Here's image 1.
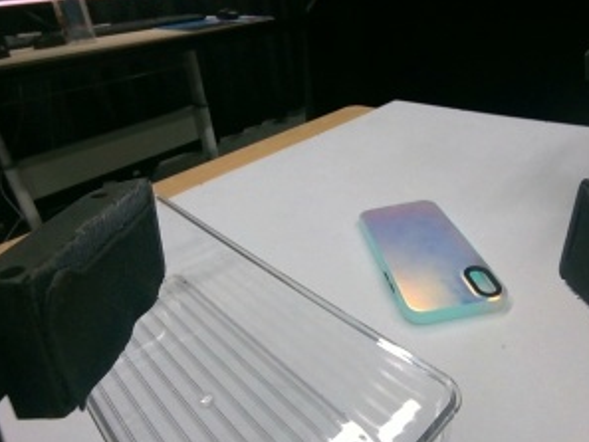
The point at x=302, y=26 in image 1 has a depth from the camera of 4.8 ft.
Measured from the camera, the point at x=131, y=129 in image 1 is 5.8 ft away.
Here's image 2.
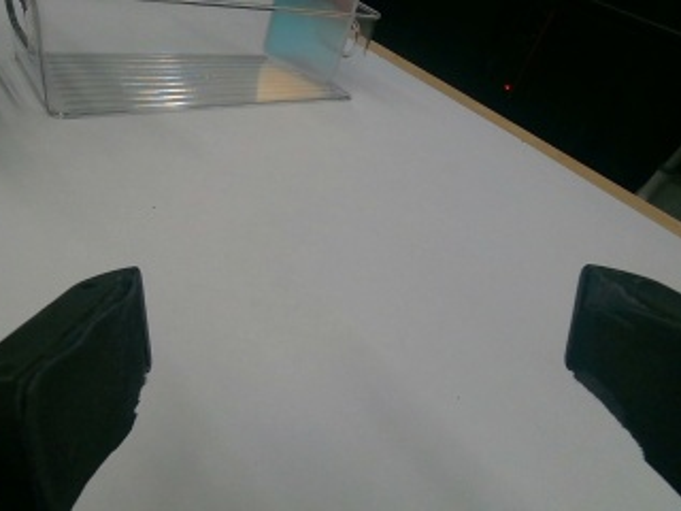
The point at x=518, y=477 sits 0.6 ft from the camera.
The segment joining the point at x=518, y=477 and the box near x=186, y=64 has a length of 1.2 ft.
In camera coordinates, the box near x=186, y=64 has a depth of 1.2 ft.
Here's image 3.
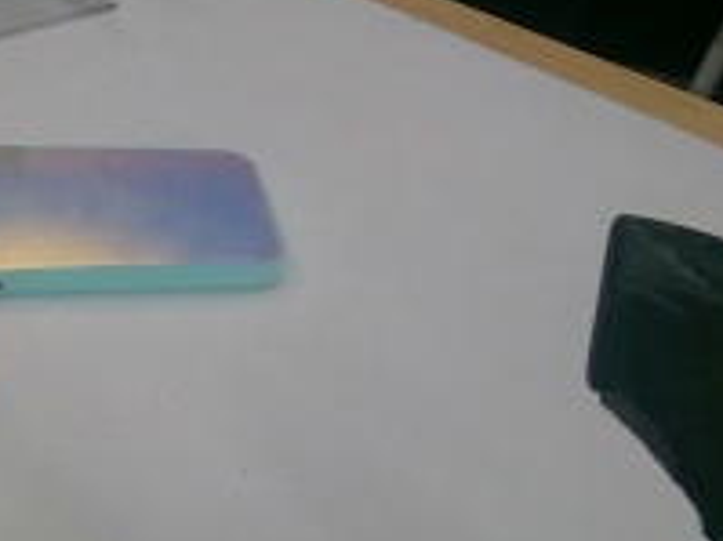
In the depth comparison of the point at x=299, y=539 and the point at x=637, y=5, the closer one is the point at x=299, y=539.
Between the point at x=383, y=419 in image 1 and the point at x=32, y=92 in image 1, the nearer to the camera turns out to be the point at x=383, y=419 in image 1.
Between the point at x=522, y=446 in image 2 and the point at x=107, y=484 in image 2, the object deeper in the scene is the point at x=522, y=446 in image 2.
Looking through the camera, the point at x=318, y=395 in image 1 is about 0.8 ft away.
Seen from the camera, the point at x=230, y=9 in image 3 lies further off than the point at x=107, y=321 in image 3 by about 0.6 ft.
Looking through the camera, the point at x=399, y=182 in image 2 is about 1.1 ft away.
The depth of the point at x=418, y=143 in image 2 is 1.3 ft.
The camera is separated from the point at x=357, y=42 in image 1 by 4.4 ft.
